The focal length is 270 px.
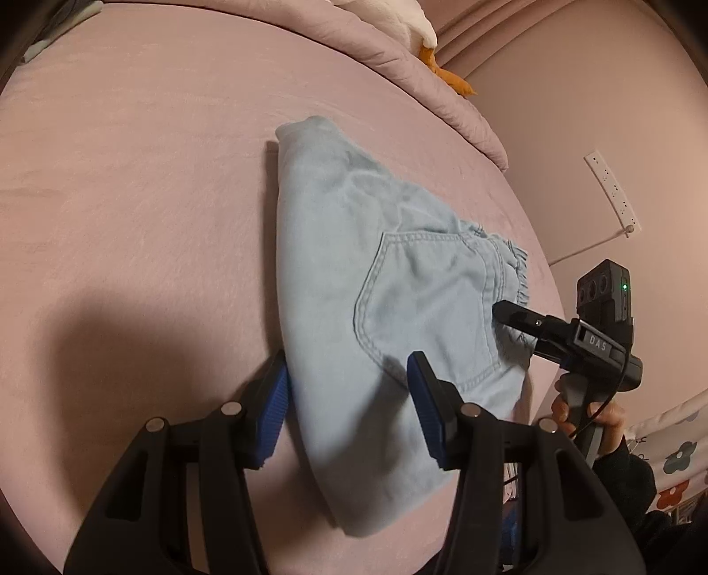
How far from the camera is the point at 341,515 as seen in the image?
0.08m

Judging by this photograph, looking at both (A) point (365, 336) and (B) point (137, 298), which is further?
(A) point (365, 336)

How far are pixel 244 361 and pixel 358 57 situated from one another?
1.649 feet

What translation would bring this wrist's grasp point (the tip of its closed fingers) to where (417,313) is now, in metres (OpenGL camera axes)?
(0.034, 0.023, -0.008)

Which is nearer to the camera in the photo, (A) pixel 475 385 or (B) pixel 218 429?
(B) pixel 218 429

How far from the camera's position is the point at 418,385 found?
0.10 metres

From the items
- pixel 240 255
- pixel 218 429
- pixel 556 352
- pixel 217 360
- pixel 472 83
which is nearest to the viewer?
pixel 218 429

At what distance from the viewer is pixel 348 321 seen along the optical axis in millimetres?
112

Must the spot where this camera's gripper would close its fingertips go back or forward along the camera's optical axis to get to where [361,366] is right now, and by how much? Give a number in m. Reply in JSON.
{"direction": "back", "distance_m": 0.022}

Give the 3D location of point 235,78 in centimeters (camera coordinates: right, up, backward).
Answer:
(-9.2, 16.6, -14.8)

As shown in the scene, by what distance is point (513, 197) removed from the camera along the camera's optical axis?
63.7 centimetres

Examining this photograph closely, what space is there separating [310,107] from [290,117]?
1.46 inches

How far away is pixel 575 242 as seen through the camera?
750 millimetres

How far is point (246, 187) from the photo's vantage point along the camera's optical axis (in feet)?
0.40

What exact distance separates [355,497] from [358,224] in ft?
0.41

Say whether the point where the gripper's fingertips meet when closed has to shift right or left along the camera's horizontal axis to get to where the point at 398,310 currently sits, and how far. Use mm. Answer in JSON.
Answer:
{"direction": "right", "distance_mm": 22}

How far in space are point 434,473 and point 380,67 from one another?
564 mm

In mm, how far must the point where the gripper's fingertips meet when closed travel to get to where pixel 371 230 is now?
66

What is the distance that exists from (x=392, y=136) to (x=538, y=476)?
31.7cm

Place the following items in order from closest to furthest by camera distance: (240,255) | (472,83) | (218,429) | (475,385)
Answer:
1. (218,429)
2. (240,255)
3. (475,385)
4. (472,83)

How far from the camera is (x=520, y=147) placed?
894 mm

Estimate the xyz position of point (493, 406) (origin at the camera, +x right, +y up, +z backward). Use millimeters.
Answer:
(96, -80, -156)

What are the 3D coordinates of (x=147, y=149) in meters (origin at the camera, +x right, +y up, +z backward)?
(-0.101, 0.069, -0.090)

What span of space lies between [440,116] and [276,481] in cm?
66.2

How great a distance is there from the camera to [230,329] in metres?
0.10

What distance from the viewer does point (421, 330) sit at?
136mm

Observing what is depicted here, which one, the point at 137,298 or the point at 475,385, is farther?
the point at 475,385
